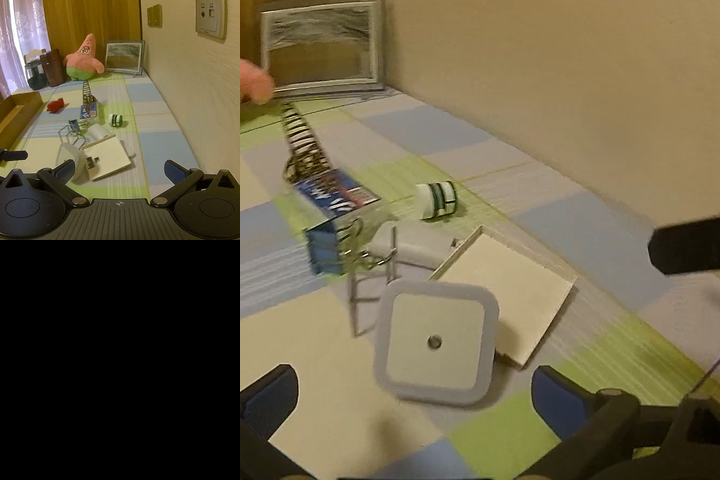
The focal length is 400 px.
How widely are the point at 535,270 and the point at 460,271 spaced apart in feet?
0.189

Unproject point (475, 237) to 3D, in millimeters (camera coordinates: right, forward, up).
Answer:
(-3, 313, 2)

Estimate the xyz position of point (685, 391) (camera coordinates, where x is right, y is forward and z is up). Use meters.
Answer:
(0.145, 0.239, -0.099)

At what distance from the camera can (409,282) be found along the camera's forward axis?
0.212m

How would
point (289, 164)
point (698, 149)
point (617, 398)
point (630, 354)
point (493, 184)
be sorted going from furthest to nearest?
point (493, 184), point (289, 164), point (698, 149), point (630, 354), point (617, 398)

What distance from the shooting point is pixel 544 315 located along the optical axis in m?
0.273

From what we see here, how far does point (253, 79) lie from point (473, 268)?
0.446 meters

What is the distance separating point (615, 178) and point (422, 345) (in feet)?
0.967

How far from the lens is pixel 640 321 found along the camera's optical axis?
0.287 metres

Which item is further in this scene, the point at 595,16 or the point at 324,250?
the point at 595,16

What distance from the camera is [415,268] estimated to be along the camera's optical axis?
310mm

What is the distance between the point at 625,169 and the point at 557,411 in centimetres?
33.3

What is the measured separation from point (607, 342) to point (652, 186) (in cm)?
18.6

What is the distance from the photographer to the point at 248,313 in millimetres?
251

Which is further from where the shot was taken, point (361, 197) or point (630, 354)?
point (361, 197)

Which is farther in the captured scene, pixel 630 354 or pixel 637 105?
pixel 637 105

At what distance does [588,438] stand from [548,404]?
0.050m

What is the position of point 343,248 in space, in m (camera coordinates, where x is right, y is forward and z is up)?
(-0.110, 0.314, -0.007)

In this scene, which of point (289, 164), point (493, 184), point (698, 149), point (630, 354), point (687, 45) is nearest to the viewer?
point (630, 354)

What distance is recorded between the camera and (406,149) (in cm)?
46.9

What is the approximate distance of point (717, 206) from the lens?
329 mm

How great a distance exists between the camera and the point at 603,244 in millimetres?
361

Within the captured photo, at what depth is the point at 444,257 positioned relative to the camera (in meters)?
0.303
